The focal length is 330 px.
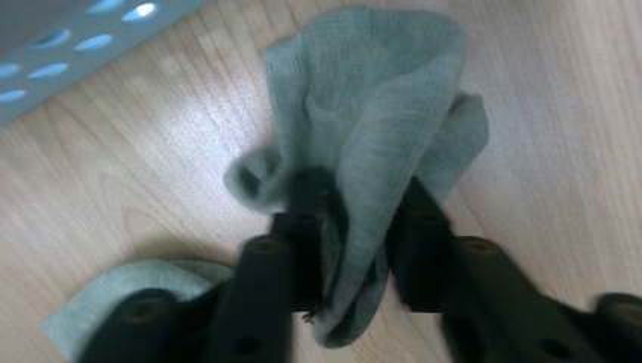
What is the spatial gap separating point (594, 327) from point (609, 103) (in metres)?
0.09

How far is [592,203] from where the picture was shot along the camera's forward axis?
0.12m

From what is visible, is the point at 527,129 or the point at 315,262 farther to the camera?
the point at 527,129

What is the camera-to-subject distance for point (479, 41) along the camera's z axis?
10.4 centimetres

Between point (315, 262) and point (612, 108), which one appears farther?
point (612, 108)

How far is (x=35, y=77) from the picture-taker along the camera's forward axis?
0.09m

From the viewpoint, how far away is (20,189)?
11.8 cm

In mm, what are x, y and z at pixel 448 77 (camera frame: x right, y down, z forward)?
(30, -25, 77)

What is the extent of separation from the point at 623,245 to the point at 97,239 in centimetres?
20.2

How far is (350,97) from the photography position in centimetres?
9.0

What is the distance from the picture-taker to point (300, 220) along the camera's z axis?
0.08 meters

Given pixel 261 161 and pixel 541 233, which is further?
pixel 541 233

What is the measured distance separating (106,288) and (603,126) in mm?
170

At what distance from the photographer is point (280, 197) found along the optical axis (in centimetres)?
9.7

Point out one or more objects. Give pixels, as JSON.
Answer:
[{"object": "sock", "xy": [371, 127]}]

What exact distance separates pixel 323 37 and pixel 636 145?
0.382 ft

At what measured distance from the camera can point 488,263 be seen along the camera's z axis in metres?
0.07

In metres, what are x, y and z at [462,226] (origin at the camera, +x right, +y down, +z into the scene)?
(0.054, 0.017, 0.124)
